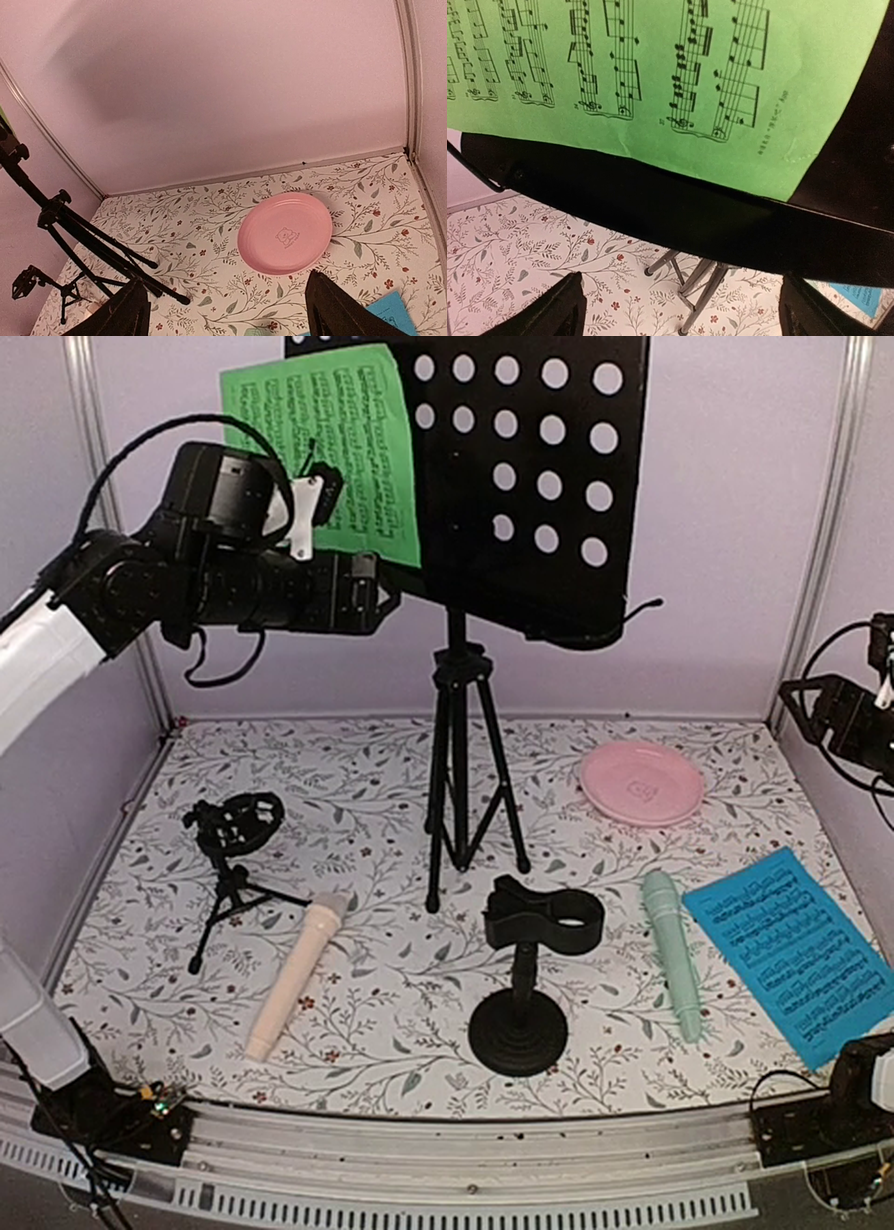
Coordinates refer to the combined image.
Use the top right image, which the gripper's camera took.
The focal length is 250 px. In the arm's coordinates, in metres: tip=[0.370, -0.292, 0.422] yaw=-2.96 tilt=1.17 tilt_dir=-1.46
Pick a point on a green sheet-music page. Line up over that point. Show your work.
Green sheet-music page: at (669, 54)
Where the gripper would land: (644, 330)
Offset right in the picture ≈ -0.017 m, after correcting for the viewing angle (in raw pixels, the point is right of the landing spot)
Offset up in the picture ≈ 0.054 m
Picture right, in the arm's axes = (cos(yaw), sin(yaw)) = (cos(-2.96), sin(-2.96)) = (-0.984, -0.181)
Picture up, in the arm's axes = (-sin(yaw), cos(yaw)) = (0.181, -0.984)
Move = offset right · picture right + offset up · picture up = -0.017 · (-0.984, -0.181) + 0.054 · (0.181, -0.984) = (0.027, -0.050) m
Goal = tip + move = (0.370, -0.292) + (0.027, -0.050) = (0.397, -0.342) m
Distance to move = √(0.027² + (-0.050)²) = 0.057 m
Lined up already (within 0.02 m)? 0.057 ≥ 0.02, so no
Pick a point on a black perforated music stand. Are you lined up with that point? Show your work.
Black perforated music stand: at (690, 217)
Where the gripper would land: (644, 330)
Offset right in the picture ≈ 0.002 m
Offset up in the picture ≈ 0.030 m
Picture right, in the arm's axes = (cos(yaw), sin(yaw)) = (cos(-2.96), sin(-2.96)) = (-0.984, -0.181)
Picture up, in the arm's axes = (-sin(yaw), cos(yaw)) = (0.181, -0.984)
Move = offset right · picture right + offset up · picture up = 0.002 · (-0.984, -0.181) + 0.030 · (0.181, -0.984) = (0.003, -0.030) m
Goal = tip + move = (0.370, -0.292) + (0.003, -0.030) = (0.373, -0.322) m
Distance to move = √(0.003² + (-0.030)²) = 0.030 m
Lined up (within 0.02 m)? 0.030 ≥ 0.02, so no
